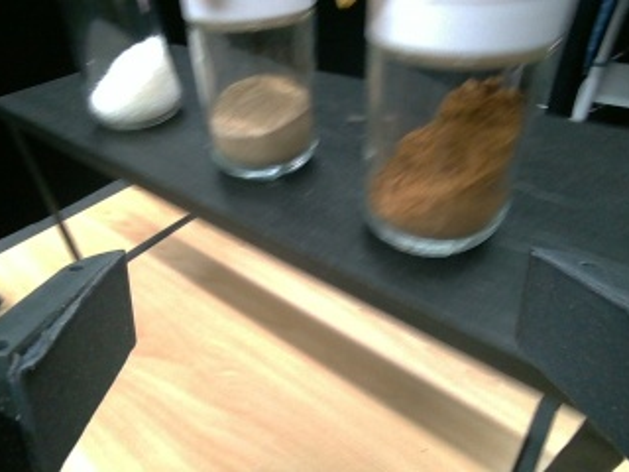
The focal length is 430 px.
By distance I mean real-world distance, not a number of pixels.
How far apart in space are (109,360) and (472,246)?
16.6cm

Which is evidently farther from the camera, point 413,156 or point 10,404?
point 413,156

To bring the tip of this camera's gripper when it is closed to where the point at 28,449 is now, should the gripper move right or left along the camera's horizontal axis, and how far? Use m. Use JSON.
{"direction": "left", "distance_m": 0.040}

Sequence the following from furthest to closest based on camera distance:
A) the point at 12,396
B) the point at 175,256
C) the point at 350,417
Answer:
the point at 175,256
the point at 350,417
the point at 12,396

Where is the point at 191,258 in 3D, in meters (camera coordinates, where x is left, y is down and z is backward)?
(0.158, 0.029, -0.540)

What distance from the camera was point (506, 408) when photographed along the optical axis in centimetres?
38.5

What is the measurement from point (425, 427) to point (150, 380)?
0.256 meters

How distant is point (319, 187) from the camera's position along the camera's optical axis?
0.246m

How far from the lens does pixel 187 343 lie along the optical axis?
43.7 centimetres

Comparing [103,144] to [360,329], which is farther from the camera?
[360,329]

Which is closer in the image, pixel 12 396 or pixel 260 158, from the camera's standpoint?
pixel 12 396

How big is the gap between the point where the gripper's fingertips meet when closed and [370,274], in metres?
0.082

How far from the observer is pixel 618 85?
5.811ft

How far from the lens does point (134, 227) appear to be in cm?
59.0

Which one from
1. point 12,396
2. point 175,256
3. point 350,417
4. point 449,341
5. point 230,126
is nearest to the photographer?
point 12,396

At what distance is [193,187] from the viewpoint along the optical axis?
25.0cm

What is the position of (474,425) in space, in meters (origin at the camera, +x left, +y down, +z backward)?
(-0.136, 0.162, -0.373)

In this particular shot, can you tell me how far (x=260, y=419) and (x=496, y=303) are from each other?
0.269 m

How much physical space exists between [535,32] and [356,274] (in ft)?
0.368

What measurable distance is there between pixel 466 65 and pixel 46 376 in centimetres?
15.7

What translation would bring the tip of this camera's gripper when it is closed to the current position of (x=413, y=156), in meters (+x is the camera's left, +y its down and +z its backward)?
(-0.040, -0.040, -0.068)

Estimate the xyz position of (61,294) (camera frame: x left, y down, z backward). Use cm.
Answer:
(4.3, 1.0, -6.9)

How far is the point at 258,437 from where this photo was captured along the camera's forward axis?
363mm

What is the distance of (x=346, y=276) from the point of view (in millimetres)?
193

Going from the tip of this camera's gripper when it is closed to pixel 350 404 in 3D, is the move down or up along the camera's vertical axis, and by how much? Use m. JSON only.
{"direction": "down", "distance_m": 0.145}

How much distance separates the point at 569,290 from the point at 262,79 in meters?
0.188

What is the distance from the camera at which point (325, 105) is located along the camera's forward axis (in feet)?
1.115
